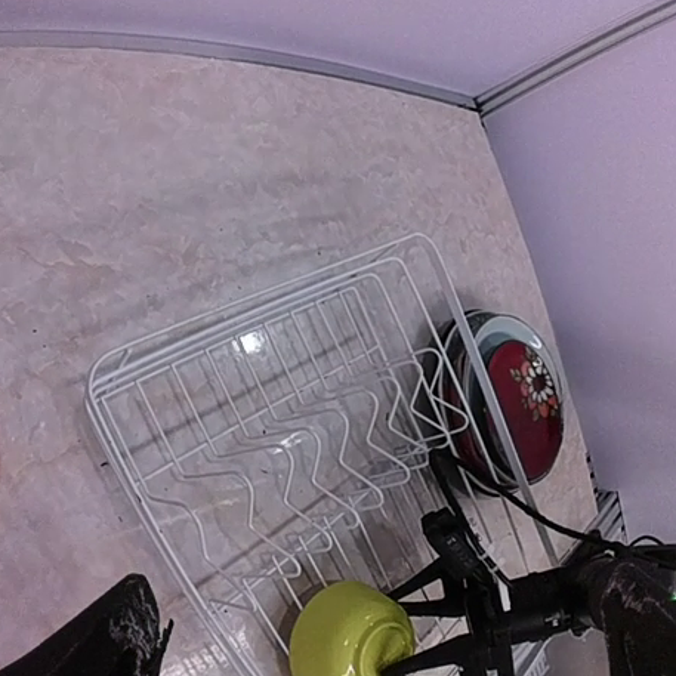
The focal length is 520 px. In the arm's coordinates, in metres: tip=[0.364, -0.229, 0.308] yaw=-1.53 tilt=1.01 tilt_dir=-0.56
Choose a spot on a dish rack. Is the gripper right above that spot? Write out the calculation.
Dish rack: pixel (268, 426)
Spot straight below the gripper: (86, 528)
Error right in the picture ~ 0.146 m
Error up in the picture ~ 0.089 m
Picture right, in the arm's axes = (cos(yaw), sin(yaw)) = (cos(-1.53), sin(-1.53)) = (0.041, -0.999)
Picture up, in the arm's axes = (-sin(yaw), cos(yaw)) = (0.999, 0.041)
Move = error right * picture right + error up * picture up = 0.146 * (0.041, -0.999) + 0.089 * (0.999, 0.041) = (0.095, -0.142) m
Target = tip + move = (0.364, -0.229) + (0.095, -0.142) = (0.459, -0.371) m
Length of the move = sqrt(0.095**2 + (-0.142)**2) = 0.171 m
Lined up (within 0.02 m)? 0.171 >= 0.02, so no
